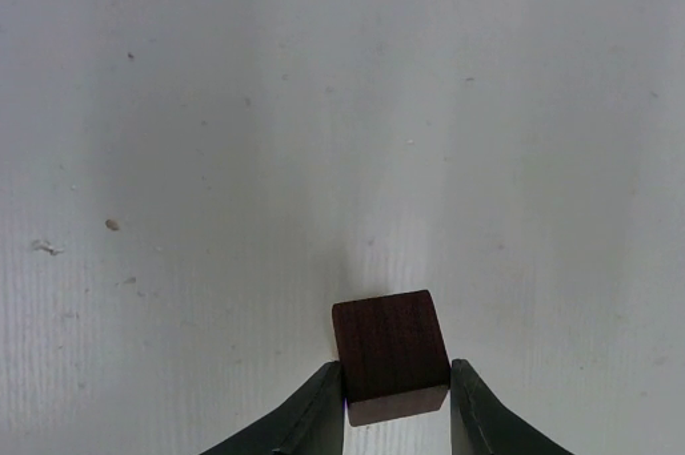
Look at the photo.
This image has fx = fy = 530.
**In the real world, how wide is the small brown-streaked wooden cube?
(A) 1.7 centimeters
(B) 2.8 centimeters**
B

